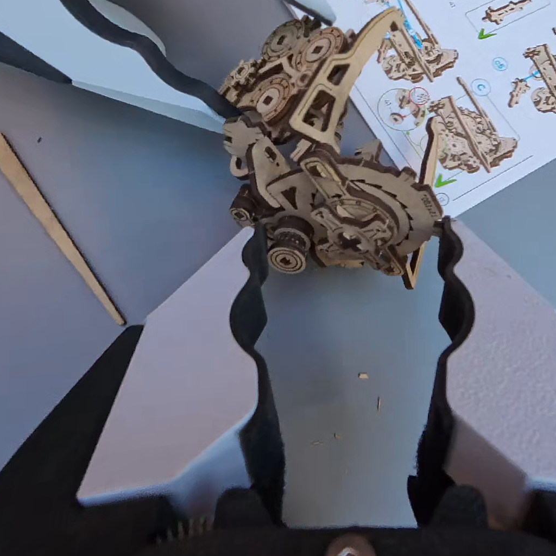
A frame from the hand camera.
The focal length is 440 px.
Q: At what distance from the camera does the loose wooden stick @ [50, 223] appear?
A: 19.6 cm
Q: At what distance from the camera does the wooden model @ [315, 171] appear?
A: 12.0 cm
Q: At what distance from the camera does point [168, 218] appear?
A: 19.5 cm
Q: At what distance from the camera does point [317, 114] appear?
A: 12.9 cm
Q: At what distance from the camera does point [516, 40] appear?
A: 20.0 cm
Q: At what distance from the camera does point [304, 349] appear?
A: 17.6 cm
